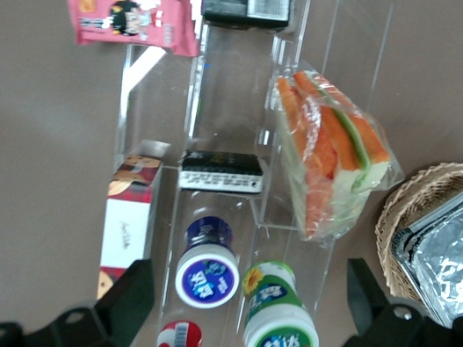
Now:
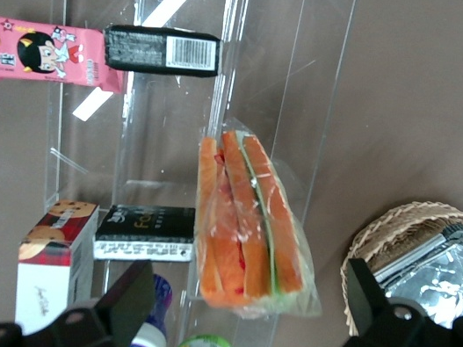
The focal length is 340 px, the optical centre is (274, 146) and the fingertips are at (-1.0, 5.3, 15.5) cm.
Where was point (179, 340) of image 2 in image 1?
[247, 266]
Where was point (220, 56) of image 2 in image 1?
[292, 9]
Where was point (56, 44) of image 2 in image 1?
[141, 10]
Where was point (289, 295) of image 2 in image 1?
[378, 165]
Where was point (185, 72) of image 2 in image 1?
[262, 23]
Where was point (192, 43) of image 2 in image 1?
out of view
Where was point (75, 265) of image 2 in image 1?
[151, 205]
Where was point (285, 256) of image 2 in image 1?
[370, 140]
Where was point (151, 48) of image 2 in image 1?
[237, 1]
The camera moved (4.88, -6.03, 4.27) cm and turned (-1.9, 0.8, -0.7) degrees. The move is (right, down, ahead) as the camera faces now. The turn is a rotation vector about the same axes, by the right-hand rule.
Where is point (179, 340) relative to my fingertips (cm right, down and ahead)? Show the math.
In image 1: (247, 266)
Lens distortion: small
With the camera's turn undone = (247, 266) rotated by (1.9, -0.8, 0.7) degrees = (241, 253)
Disparity in y = 253 − 340 = -87 px
Pixels from centre = 253 − 146 = 107 px
Depth = (focal length × move down − pixels from centre × move ahead) / disparity = (340 × (-6.03) − 107 × 4.27) / (-87) = (-2050.2 − 456.89) / (-87) = -2507.09 / (-87) = 28.8 cm
Right of the camera ≈ -8.2 cm
Down from the camera ≈ 16.6 cm
From the fingertips = (right, down, depth) − fingertips = (-8.2, 16.6, 28.8) − (-1.0, 5.3, 15.5) = (-7.2, 11.3, 13.3) cm
Between the fingers? no
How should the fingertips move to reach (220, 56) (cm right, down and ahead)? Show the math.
In image 1: (292, 9)
Lens distortion: small
With the camera's turn undone = (292, 9) rotated by (1.9, -0.8, 0.7) degrees = (289, -4)
Disparity in x = 289 − 220 = 69 px
Pixels from centre = 289 − 274 = 15 px
Depth = (focal length × move right − pixels from centre × move ahead) / disparity = (340 × 4.88 − 15 × 4.27) / 69 = (1659.2 − 64.05) / 69 = 1595.15 / 69 = 23.1 cm
Right of the camera = (x − centre x) × depth / focal length = (220 − 274) × 23.1 / 340 = -3.7 cm
Down from the camera = (y − centre y) × depth / focal length = (56 − 146) × 23.1 / 340 = -6.1 cm
From the fingertips = (right, down, depth) − fingertips = (-3.7, -6.1, 23.1) − (-1.0, 5.3, 15.5) = (-2.7, -11.4, 7.6) cm
Between the fingers? no
